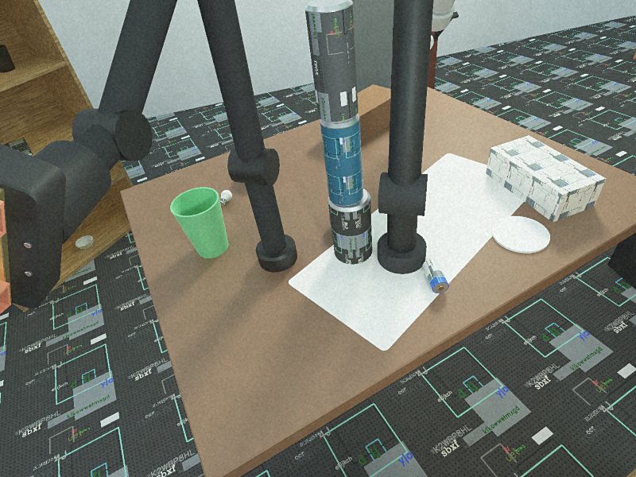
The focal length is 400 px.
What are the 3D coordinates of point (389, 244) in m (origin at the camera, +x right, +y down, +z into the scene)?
(0.115, 0.010, 0.644)

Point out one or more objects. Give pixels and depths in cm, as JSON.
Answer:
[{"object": "cup", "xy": [203, 224], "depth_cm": 67.1}, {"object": "can", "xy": [333, 59], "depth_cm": 45.6}, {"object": "coaster", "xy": [521, 234], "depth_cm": 68.0}]

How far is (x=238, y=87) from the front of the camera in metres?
0.491

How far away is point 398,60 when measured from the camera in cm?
49.4

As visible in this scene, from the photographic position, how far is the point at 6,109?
1.799 meters

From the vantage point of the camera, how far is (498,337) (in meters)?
1.463

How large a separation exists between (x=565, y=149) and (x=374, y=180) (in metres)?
0.415

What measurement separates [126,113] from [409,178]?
356 mm

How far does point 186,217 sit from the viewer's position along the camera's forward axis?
2.145ft

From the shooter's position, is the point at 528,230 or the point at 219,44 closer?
the point at 219,44

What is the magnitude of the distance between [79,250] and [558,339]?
2.231 m

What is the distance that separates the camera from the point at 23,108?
6.079 ft

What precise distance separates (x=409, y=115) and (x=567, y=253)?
35.9cm

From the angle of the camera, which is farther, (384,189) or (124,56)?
(384,189)

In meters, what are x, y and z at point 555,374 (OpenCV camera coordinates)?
(0.794, 0.453, 1.339)

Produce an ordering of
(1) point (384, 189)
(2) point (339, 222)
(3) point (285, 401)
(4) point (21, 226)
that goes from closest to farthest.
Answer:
1. (4) point (21, 226)
2. (3) point (285, 401)
3. (1) point (384, 189)
4. (2) point (339, 222)

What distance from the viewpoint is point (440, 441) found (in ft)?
4.022

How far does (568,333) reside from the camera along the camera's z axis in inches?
56.79
